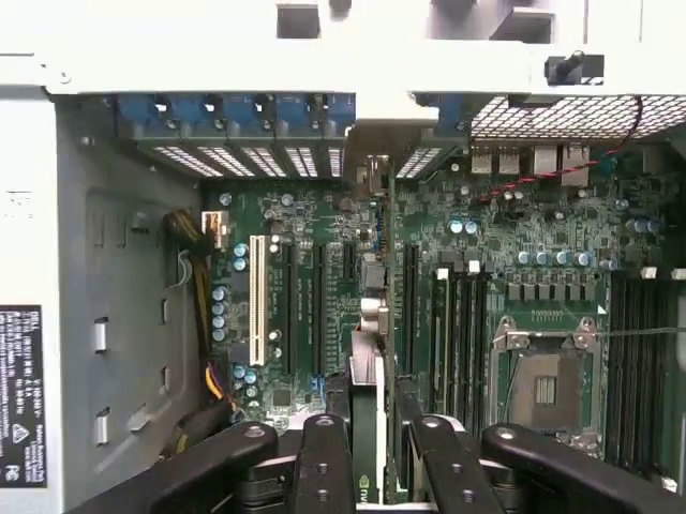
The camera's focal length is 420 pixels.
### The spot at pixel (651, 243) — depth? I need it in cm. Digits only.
29.0

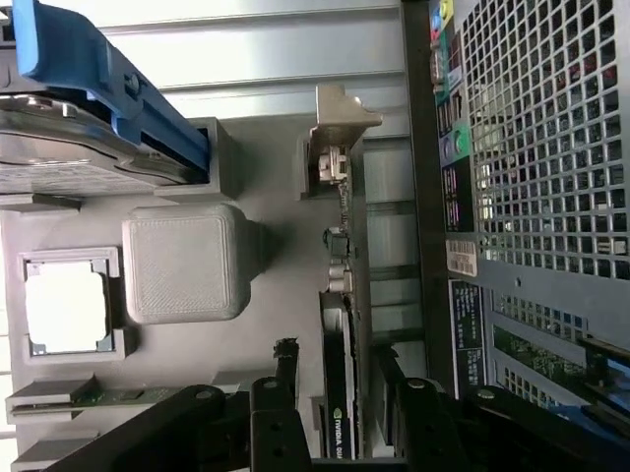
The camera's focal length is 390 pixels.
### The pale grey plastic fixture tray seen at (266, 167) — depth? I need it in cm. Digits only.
23.5

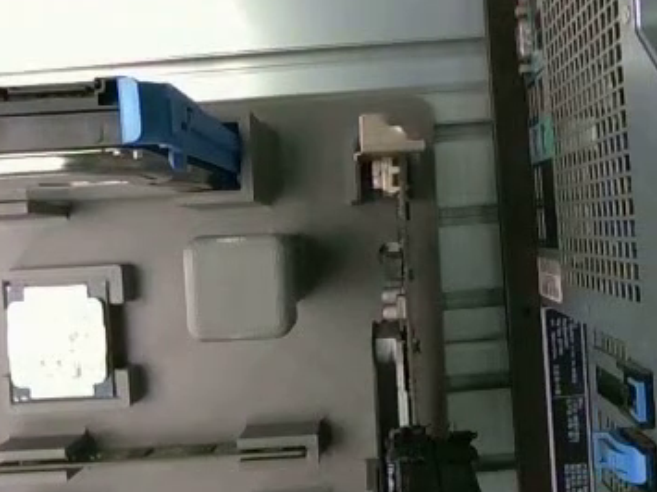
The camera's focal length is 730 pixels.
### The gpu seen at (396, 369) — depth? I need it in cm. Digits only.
26.8

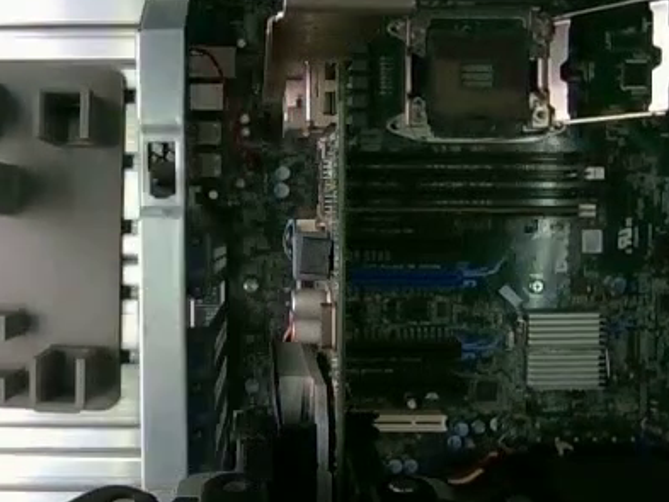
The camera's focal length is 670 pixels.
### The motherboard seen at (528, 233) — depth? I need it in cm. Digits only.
40.0

